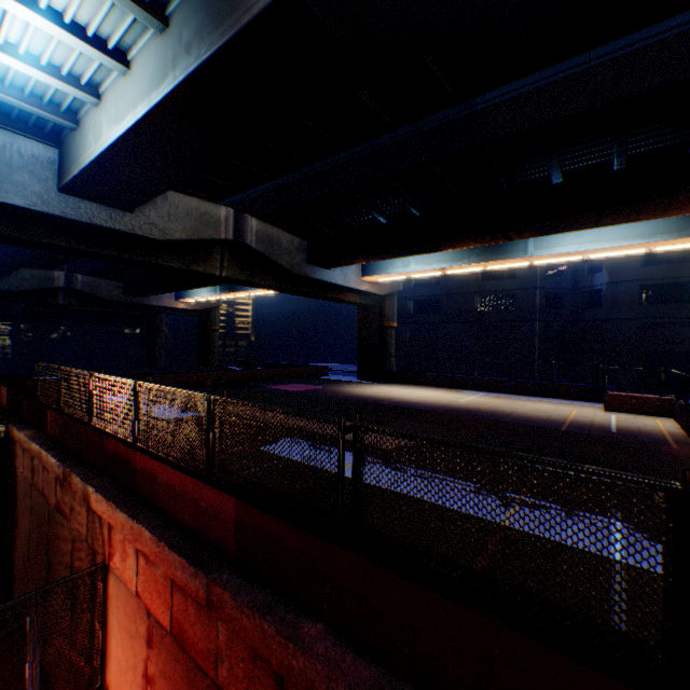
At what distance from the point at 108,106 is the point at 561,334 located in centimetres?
3527

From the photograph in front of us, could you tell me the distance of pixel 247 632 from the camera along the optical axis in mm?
3779

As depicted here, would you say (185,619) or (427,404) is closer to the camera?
(185,619)

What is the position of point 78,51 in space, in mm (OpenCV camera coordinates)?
(-5755, -6337, 7441)

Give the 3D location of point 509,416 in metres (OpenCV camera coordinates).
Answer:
(7.16, 3.12, 15.03)

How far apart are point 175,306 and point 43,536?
110ft

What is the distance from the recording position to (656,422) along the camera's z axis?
1461 centimetres

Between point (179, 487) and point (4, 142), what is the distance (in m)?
11.7

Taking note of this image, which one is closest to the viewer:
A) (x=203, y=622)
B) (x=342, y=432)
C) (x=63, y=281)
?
(x=342, y=432)

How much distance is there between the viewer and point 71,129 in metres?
9.81

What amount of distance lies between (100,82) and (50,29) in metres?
1.92

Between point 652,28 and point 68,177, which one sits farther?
point 68,177

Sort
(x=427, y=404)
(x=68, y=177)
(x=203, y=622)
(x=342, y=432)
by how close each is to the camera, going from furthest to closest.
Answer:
1. (x=427, y=404)
2. (x=68, y=177)
3. (x=203, y=622)
4. (x=342, y=432)

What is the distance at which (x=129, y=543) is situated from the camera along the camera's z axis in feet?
19.9

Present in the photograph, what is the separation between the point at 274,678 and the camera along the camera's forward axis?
3.75m

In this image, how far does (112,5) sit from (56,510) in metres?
11.3

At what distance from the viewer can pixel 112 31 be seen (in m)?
7.08

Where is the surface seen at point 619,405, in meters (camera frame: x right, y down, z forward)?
(13.18, 2.93, 16.58)

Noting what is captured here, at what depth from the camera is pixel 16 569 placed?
1167cm

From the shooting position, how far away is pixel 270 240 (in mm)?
17625

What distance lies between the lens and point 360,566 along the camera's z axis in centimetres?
333

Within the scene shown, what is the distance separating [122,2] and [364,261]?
14.2m

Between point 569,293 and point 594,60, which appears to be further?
point 569,293
